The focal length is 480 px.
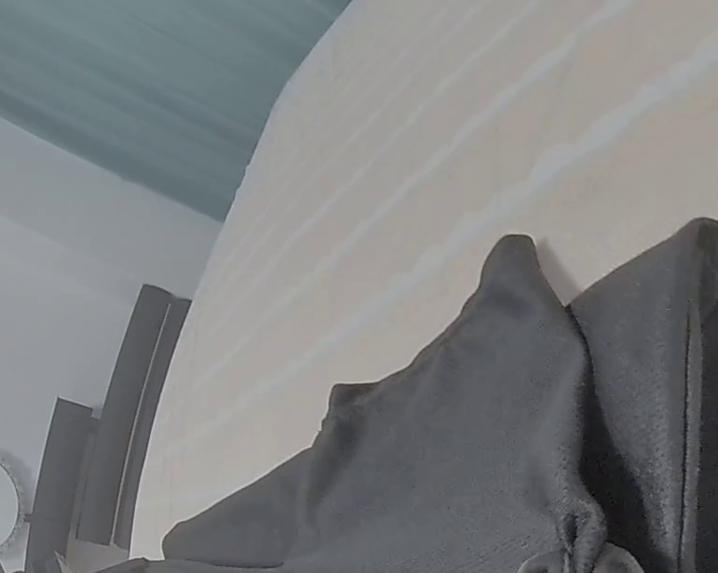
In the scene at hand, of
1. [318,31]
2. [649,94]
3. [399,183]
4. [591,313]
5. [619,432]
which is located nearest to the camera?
[619,432]

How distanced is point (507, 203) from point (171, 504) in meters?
0.654

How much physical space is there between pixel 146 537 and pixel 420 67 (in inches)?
32.56

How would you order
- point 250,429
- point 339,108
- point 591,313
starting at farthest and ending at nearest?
point 339,108, point 250,429, point 591,313

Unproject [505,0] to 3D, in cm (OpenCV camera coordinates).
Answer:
(9.1, -21.1, 31.6)

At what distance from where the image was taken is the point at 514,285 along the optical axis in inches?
5.96

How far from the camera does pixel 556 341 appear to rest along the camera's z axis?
0.126 metres

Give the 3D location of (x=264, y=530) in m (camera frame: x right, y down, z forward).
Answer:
(-0.065, 0.142, 0.285)

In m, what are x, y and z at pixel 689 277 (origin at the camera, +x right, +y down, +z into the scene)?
(0.074, -0.003, 0.093)

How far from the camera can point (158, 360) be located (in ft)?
7.550

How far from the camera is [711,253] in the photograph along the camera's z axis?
0.310 ft

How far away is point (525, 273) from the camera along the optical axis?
151 mm

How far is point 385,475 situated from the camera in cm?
18.4

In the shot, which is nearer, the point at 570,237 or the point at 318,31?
the point at 570,237

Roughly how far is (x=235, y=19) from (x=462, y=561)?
204.4cm

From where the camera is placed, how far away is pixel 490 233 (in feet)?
0.677

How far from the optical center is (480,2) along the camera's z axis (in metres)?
0.363

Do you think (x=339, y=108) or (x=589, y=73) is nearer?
(x=589, y=73)

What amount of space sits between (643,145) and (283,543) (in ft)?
0.862

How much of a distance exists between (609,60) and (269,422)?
0.336 meters

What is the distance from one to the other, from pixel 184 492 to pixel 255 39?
172.2 cm

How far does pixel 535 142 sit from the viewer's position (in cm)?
20.4

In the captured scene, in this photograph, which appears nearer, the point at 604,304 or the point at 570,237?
the point at 604,304
